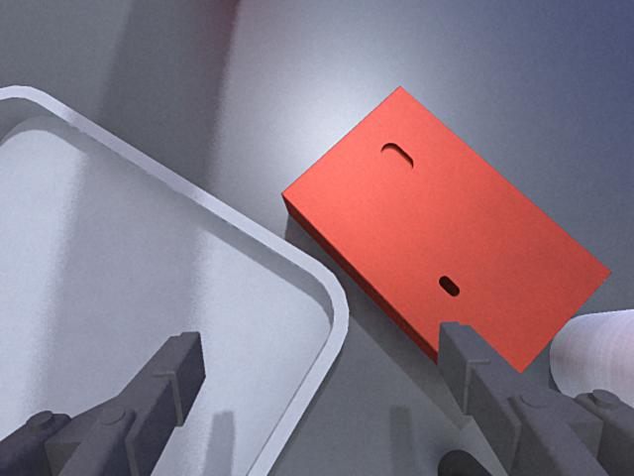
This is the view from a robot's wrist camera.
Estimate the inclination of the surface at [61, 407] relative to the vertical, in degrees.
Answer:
90 degrees.
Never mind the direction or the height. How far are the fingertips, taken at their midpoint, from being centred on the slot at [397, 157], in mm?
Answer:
91 mm.
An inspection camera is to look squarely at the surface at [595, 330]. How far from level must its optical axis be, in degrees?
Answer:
6 degrees.
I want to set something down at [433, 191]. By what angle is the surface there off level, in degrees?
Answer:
0 degrees.
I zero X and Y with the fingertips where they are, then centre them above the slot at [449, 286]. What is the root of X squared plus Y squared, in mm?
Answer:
61 mm.
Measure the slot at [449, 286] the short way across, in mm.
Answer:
5 mm.
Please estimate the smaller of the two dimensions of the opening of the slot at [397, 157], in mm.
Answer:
10 mm.
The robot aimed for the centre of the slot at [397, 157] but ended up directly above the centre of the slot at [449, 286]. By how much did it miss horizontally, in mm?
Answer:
64 mm.
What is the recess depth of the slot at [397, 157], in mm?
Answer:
3 mm.
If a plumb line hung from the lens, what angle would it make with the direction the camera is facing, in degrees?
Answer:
11 degrees.
